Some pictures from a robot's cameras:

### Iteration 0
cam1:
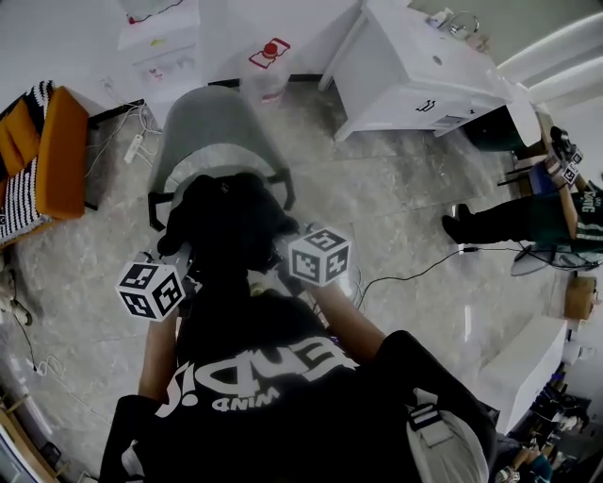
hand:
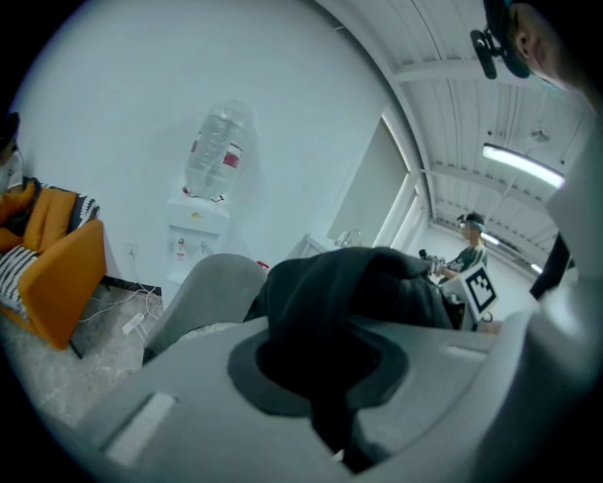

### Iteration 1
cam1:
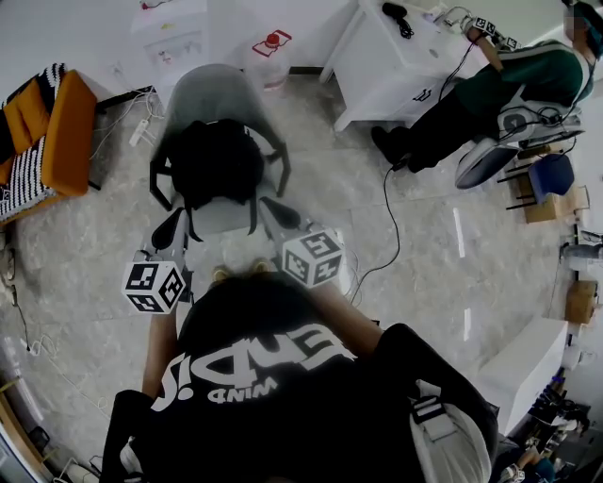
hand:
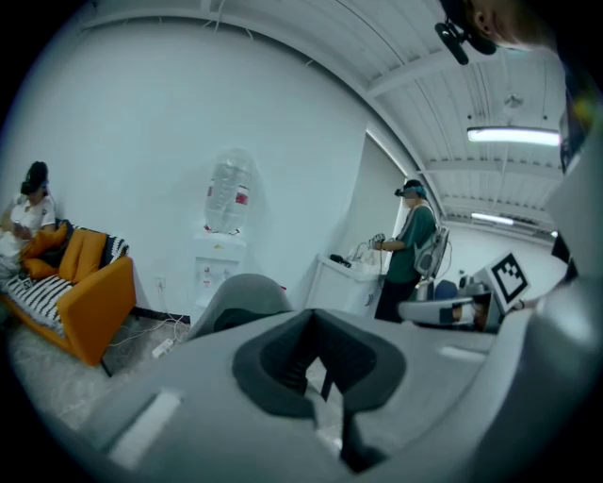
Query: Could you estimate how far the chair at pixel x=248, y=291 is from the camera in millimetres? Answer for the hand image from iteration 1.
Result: 587
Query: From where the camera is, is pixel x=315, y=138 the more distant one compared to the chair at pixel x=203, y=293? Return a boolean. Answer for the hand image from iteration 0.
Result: true
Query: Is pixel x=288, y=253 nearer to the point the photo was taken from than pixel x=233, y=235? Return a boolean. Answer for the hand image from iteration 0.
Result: false
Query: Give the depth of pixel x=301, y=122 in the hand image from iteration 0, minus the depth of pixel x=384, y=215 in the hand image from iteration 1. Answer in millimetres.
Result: -1438
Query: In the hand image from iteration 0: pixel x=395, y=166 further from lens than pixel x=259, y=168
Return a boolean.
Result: true
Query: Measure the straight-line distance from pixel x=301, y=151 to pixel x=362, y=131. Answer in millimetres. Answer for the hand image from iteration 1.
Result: 1089
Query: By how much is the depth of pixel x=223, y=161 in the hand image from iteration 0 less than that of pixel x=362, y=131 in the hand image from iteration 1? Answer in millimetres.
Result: 972
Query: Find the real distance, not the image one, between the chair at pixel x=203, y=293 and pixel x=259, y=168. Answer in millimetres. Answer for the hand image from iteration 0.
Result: 852
